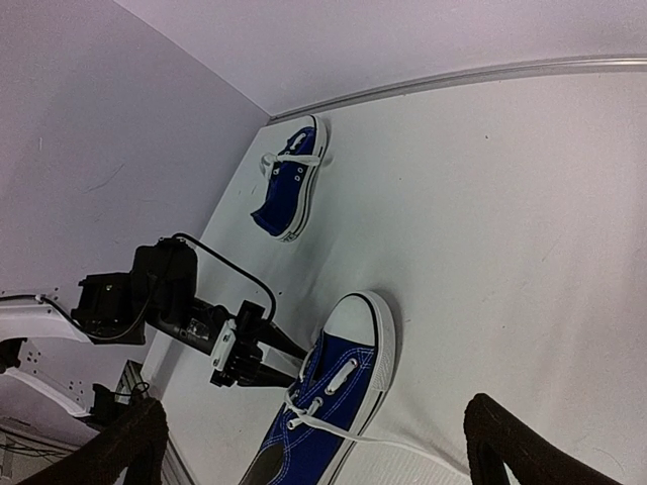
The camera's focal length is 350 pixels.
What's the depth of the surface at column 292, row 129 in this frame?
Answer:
approximately 729 millimeters
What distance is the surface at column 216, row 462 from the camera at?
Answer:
approximately 429 millimeters
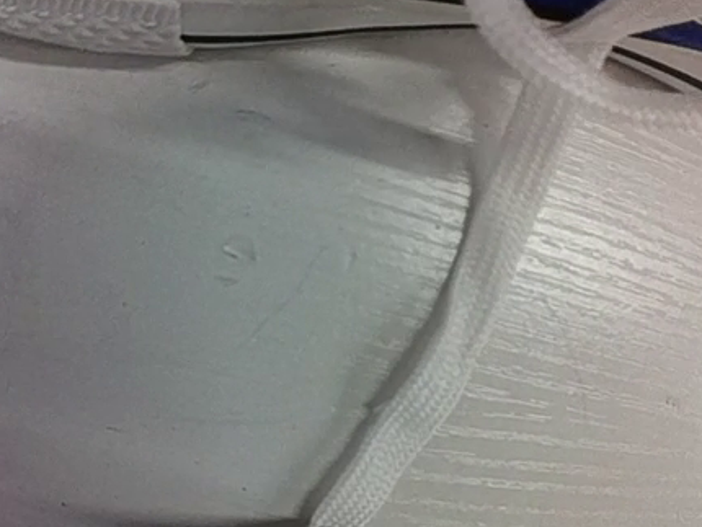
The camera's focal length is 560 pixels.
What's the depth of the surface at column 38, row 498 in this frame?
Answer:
approximately 88 millimeters
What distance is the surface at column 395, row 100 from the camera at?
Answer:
approximately 92 millimeters
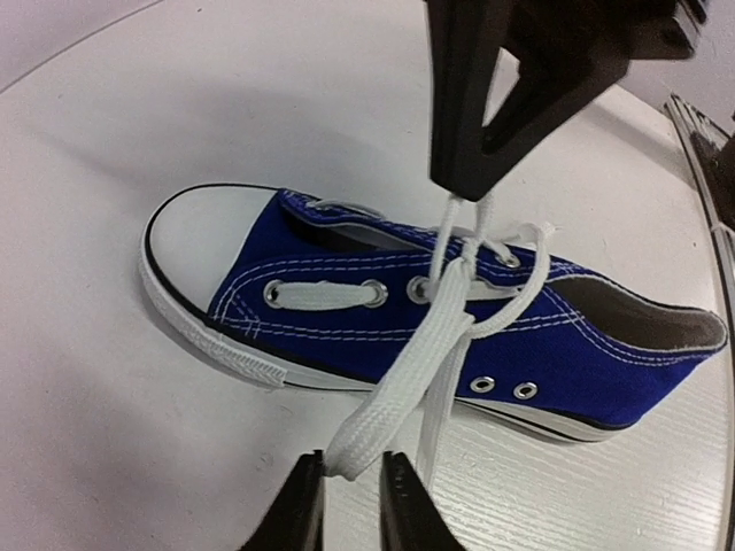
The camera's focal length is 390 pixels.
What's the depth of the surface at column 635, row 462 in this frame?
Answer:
approximately 156 millimeters
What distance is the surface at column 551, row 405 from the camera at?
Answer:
approximately 134 millimeters
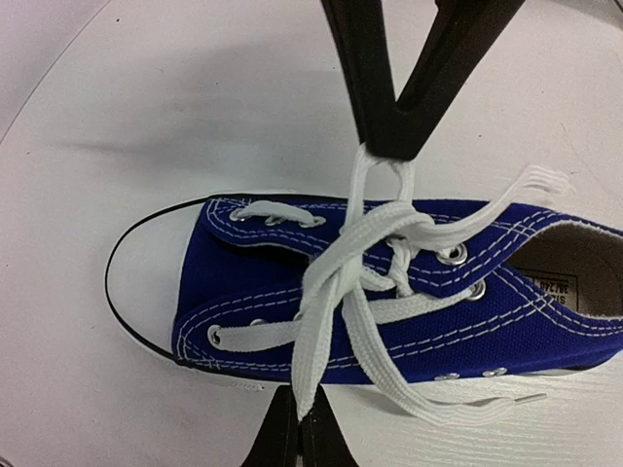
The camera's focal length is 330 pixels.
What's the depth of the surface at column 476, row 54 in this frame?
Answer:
approximately 77 millimeters
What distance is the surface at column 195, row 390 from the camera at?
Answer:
approximately 146 millimeters
